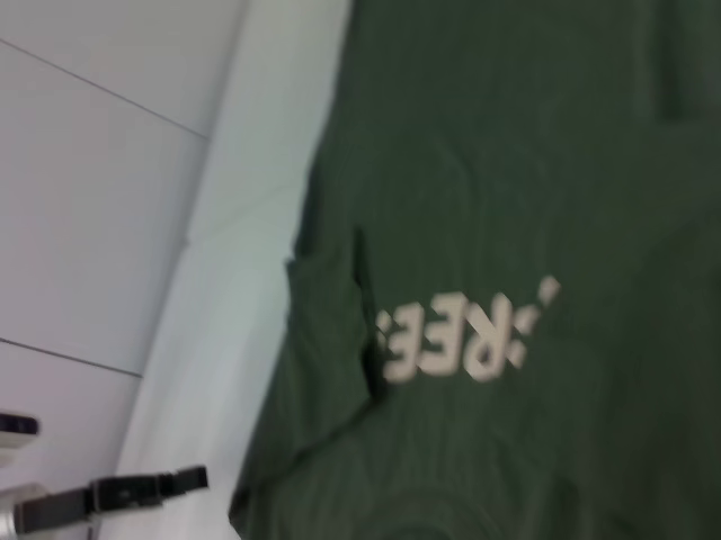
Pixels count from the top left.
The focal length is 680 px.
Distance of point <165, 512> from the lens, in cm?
about 74 cm
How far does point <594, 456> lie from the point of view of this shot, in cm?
about 32 cm
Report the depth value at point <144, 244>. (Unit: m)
about 1.02 m
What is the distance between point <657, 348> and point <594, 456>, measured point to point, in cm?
about 6 cm
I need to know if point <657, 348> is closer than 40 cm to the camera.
yep
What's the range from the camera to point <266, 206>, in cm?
about 80 cm
